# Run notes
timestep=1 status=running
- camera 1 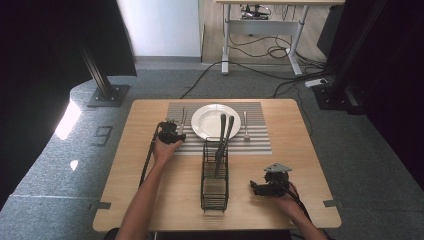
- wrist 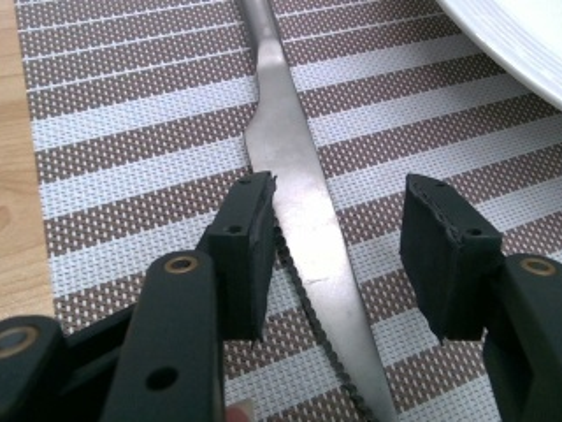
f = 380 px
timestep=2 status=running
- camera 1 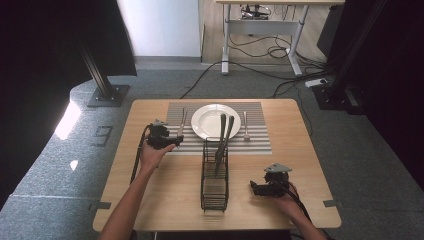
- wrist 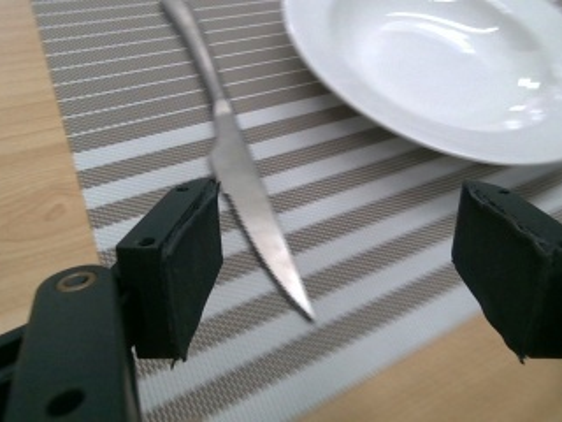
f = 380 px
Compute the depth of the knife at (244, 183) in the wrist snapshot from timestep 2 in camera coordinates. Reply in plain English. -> Roughly 19.4 centimeters from the viewpoint.
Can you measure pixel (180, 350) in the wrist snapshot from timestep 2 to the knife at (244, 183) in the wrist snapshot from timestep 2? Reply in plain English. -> 12.2 centimeters
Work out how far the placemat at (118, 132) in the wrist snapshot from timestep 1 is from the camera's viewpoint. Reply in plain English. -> Maybe 12.3 centimeters.
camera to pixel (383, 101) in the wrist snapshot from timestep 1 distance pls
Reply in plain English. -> The camera is 13.2 centimeters from pixel (383, 101) in the wrist snapshot from timestep 1.
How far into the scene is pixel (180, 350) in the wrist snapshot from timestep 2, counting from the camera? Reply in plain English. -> 8.0 centimeters from the camera.
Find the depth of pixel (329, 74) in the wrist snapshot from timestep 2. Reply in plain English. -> Somewhere near 19.3 centimeters.
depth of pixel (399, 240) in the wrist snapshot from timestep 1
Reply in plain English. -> Approximately 11.2 centimeters.
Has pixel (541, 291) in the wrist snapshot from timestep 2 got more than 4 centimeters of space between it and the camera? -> yes
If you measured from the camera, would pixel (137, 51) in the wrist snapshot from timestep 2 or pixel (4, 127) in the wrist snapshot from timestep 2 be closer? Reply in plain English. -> The closer one is pixel (4, 127) in the wrist snapshot from timestep 2.
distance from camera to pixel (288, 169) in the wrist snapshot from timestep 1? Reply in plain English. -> 11.9 centimeters, roughly.
